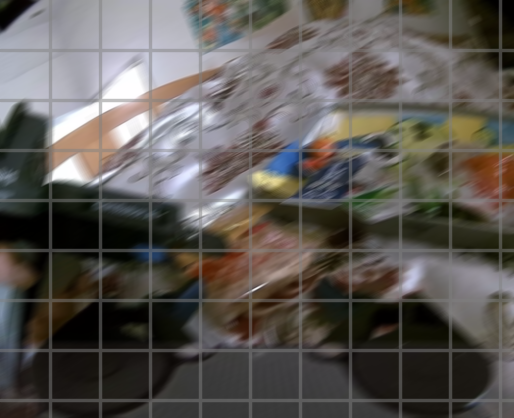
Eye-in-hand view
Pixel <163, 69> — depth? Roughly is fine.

~1112 mm

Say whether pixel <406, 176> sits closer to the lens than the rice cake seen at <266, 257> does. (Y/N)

N

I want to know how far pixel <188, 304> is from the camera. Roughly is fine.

~106 mm

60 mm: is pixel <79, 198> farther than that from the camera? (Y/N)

Y

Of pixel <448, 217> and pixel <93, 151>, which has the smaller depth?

Pixel <448, 217>

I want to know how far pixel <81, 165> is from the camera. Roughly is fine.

~434 mm

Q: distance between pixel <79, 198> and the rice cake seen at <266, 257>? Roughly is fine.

~132 mm

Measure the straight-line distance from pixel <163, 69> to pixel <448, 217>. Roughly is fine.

~1507 mm

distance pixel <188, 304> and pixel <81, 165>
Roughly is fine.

~537 mm

